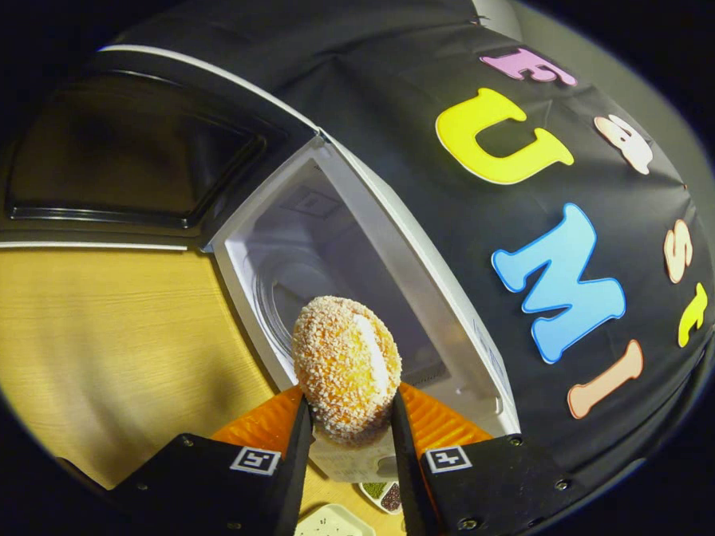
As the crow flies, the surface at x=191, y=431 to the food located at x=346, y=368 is 8.1 in.
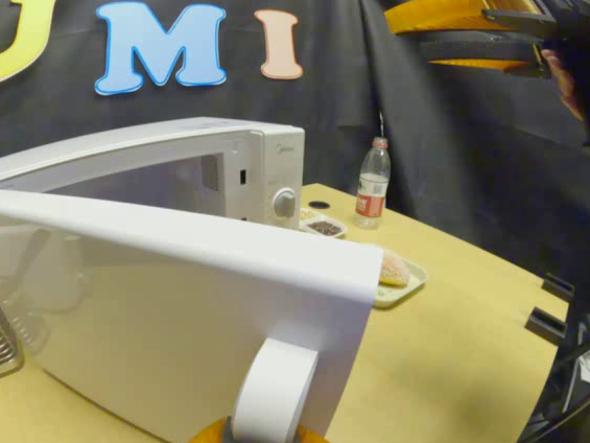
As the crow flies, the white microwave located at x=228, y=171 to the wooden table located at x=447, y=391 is 17.5 in.
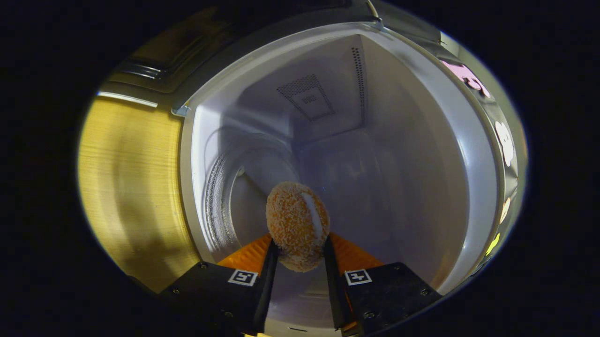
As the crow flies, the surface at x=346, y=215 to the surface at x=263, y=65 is 16.0 in.
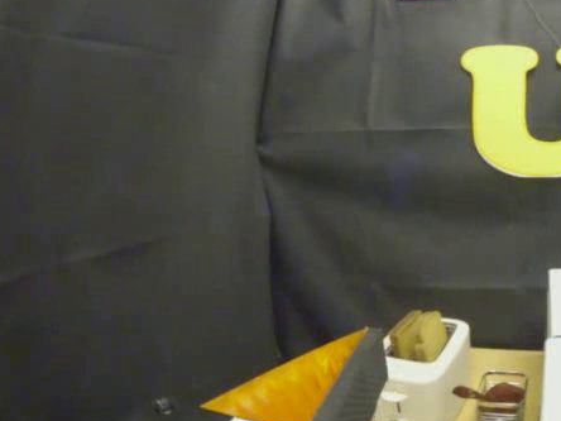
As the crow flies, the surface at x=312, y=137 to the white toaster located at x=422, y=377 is 26.0 in.
